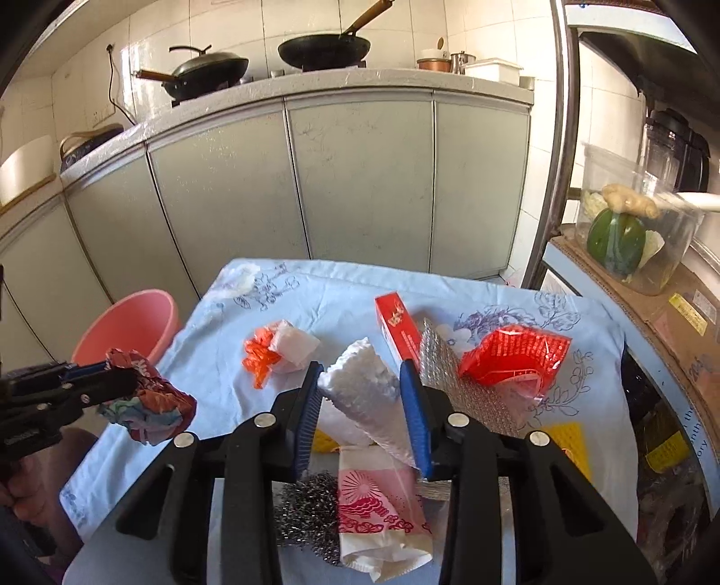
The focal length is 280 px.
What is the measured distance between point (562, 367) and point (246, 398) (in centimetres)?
30.6

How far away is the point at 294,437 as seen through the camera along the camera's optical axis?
0.240ft

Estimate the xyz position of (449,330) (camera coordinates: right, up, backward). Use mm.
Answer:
(91, -35, -273)

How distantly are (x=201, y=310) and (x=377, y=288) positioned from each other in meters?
0.225

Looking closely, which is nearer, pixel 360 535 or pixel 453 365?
pixel 360 535

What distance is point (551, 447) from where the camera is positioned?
0.059 m

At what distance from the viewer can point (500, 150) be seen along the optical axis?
0.716 metres

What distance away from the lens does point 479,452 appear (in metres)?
0.062

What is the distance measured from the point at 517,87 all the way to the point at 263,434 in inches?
39.05

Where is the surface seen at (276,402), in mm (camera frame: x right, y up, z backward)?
(-30, -38, -90)

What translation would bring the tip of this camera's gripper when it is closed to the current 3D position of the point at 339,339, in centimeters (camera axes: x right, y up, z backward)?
(-2.2, -0.6, -14.6)

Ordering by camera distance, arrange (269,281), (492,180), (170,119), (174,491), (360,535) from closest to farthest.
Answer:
(174,491) < (360,535) < (269,281) < (170,119) < (492,180)

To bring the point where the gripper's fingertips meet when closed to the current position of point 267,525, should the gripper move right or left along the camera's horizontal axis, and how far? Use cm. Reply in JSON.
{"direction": "left", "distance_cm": 2.2}

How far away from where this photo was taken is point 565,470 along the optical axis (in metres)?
0.048

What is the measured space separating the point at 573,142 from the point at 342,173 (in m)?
0.562

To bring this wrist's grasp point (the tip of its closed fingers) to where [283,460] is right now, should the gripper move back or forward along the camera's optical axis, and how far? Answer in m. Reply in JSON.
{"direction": "back", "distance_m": 0.064}

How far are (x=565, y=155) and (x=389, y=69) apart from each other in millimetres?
488

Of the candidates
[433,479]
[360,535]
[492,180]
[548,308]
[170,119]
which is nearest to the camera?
[433,479]

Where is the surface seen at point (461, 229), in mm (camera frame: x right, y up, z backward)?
(340, 227, -880)

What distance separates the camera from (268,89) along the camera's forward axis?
490mm

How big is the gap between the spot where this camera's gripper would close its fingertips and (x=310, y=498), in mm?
91

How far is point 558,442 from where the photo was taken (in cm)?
14.8

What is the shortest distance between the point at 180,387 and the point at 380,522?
0.233m

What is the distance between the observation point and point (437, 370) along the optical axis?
17.1 cm

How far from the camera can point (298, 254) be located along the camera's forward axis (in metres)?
0.805

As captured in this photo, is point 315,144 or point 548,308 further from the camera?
point 315,144

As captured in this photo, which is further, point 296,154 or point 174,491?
point 296,154
